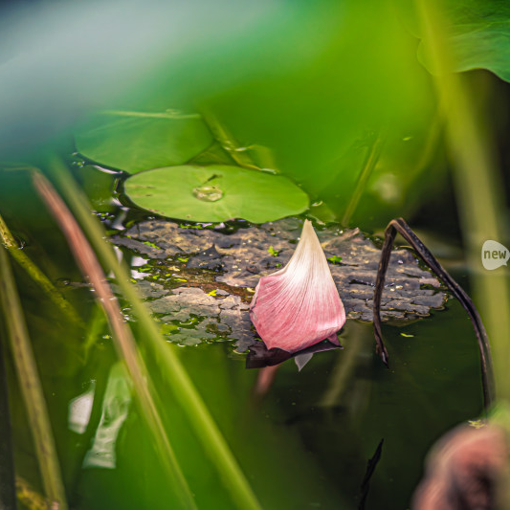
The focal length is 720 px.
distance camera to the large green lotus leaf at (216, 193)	78.7 cm.
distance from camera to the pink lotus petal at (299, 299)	65.0 cm.
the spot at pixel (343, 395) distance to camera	60.5 cm.
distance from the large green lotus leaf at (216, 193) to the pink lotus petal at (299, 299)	19.7 cm.
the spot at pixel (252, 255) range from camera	73.7 cm.
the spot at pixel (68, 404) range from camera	59.3 cm.
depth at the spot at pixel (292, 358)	63.8 cm.
